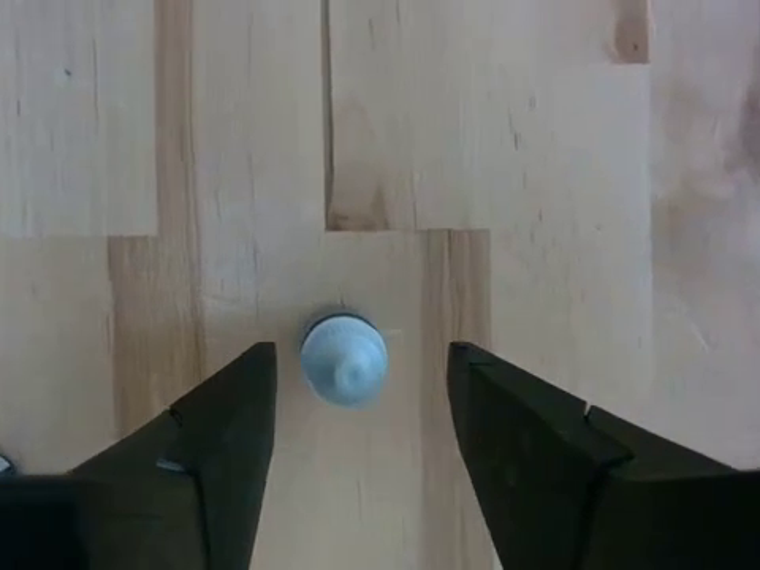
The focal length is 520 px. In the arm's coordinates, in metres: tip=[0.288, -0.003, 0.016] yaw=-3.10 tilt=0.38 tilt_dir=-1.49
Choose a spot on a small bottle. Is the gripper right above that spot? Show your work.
Small bottle: pixel (345, 358)
Spot straight below the gripper: (372, 370)
Error right in the image ≈ -0.006 m
Error up in the image ≈ 0.005 m
Image right, in the arm's axes = (cos(yaw), sin(yaw)) = (cos(-3.10), sin(-3.10)) = (-0.999, -0.042)
Image up, in the arm's axes = (-sin(yaw), cos(yaw)) = (0.042, -0.999)
Move = error right × image right + error up × image up = -0.006 × (-0.999, -0.042) + 0.005 × (0.042, -0.999) = (0.006, -0.005) m
Goal = tip + move = (0.288, -0.003) + (0.006, -0.005) = (0.294, -0.008) m
Distance to move = √(0.006² + (-0.005)²) = 0.008 m
Lined up (within 0.02 m)? 0.008 < 0.02, so yes
